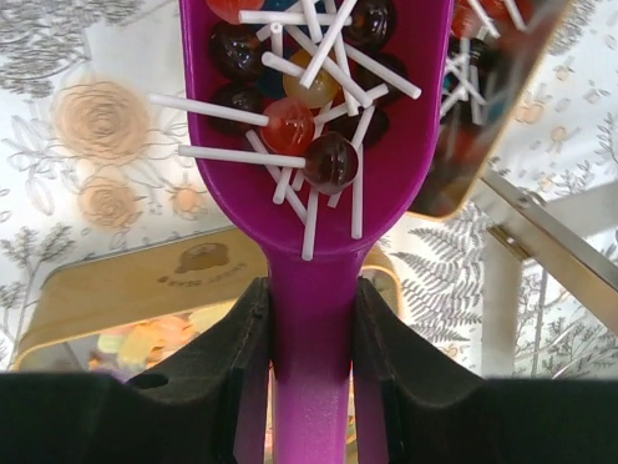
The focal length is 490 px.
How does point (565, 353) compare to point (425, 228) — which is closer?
point (425, 228)

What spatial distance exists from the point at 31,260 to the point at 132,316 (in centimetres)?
7.6

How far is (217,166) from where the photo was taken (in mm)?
113

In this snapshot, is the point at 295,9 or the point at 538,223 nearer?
the point at 295,9

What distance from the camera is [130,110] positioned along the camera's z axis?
0.223 m

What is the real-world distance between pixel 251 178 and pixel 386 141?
35 mm

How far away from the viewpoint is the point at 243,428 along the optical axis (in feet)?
0.265

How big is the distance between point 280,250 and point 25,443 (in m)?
0.082

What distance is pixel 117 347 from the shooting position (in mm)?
282

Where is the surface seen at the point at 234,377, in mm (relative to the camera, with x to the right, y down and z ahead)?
(-11, 22, 75)

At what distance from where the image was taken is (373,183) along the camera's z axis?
0.120m

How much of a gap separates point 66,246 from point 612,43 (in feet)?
1.004

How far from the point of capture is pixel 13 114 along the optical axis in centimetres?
21.4

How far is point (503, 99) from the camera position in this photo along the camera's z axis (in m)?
0.215

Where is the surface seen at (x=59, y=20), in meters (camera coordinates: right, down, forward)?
(-0.102, -0.086, 0.198)

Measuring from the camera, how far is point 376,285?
0.818 ft

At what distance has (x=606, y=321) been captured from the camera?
0.574 feet

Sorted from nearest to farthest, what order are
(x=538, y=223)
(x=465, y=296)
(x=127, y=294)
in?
1. (x=538, y=223)
2. (x=127, y=294)
3. (x=465, y=296)

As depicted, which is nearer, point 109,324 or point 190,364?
point 190,364

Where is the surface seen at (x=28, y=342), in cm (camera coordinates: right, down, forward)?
(-12.3, 4.8, 21.5)

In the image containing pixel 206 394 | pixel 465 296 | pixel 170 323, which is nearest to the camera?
pixel 206 394

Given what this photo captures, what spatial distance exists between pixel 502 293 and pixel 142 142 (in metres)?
0.190

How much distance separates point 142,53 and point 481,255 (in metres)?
0.231
